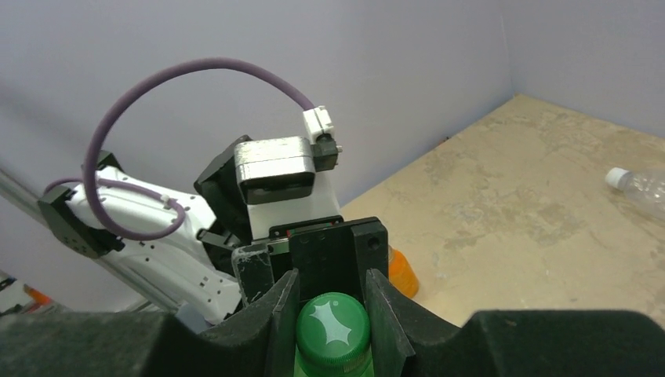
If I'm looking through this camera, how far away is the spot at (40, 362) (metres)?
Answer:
0.030
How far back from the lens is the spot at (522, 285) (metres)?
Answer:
0.515
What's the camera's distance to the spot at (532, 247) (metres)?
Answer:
0.552
